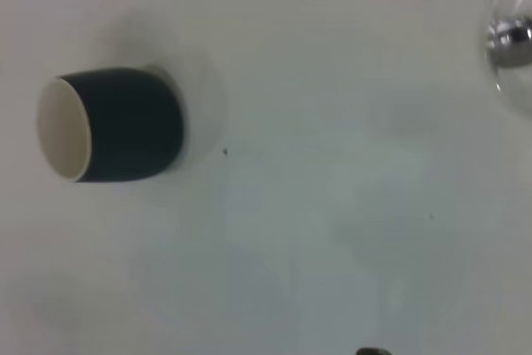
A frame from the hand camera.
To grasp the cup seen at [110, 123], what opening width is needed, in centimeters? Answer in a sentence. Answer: Side to side, the width of the cup seen at [110, 123] is about 11.4 cm.
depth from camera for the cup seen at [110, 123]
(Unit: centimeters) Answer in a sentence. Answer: The image puts the cup seen at [110, 123] at a depth of 42.5 cm.
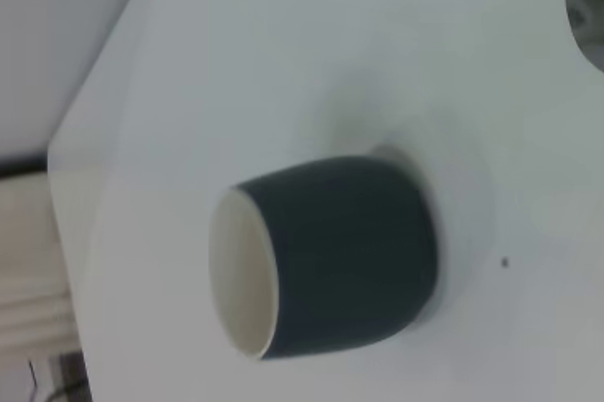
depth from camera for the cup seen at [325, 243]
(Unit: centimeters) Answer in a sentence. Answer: The image puts the cup seen at [325, 243] at a depth of 43.9 cm.
